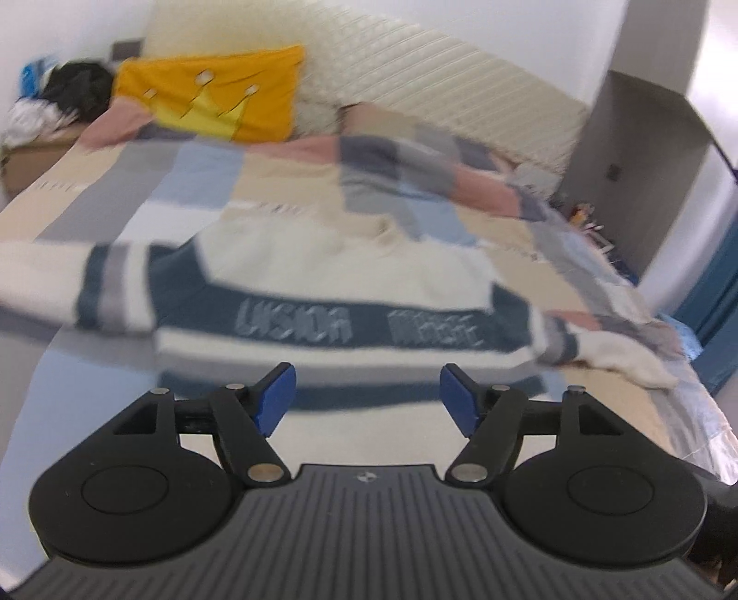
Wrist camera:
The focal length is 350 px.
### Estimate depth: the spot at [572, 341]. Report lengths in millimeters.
537 millimeters

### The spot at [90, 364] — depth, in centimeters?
28.7 centimeters

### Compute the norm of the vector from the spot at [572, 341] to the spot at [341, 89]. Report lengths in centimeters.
106.0 centimeters

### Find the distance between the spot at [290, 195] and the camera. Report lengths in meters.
0.731 meters

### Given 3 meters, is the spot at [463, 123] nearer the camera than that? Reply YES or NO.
YES

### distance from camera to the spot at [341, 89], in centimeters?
106.8 centimeters

